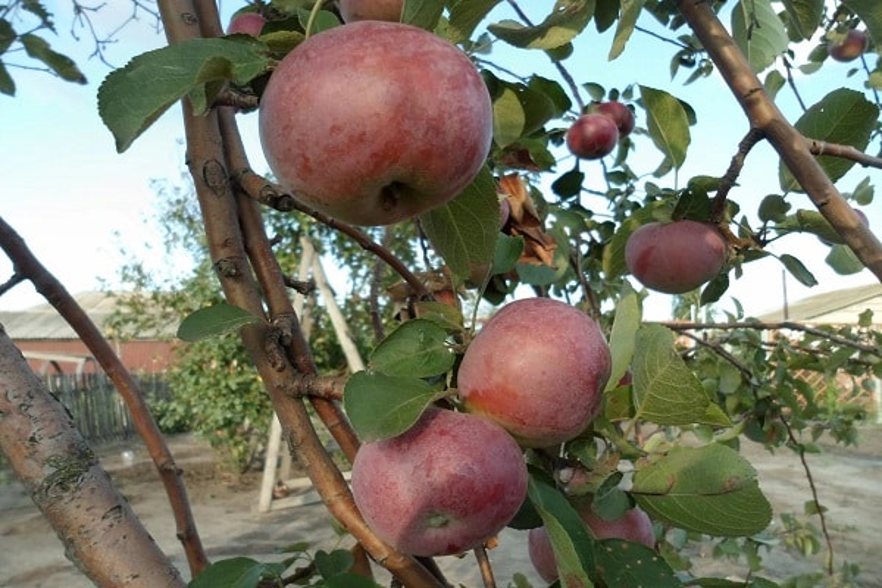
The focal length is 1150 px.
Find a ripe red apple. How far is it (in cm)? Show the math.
Position in the image: (377, 121)
Endpoints: (259, 127), (491, 118)
Apparent span = √((491 - 259)² + (127 - 118)²) = 232 px
Actual span ≈ 8.2 cm
Distance from the camera = focal length · actual span / apparent span = 1150 · 8.2 / 232 = 40.6 cm
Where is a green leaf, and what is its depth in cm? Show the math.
Position in the image: (175, 81)
Endpoints: (99, 113), (263, 44)
Apparent span = √((263 - 99)² + (113 - 44)²) = 178 px
Actual span ≈ 6.2 cm
Distance from the camera = focal length · actual span / apparent span = 1150 · 6.2 / 178 = 40.1 cm
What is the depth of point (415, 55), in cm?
40.7
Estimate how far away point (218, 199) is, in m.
0.492
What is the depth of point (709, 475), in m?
0.458
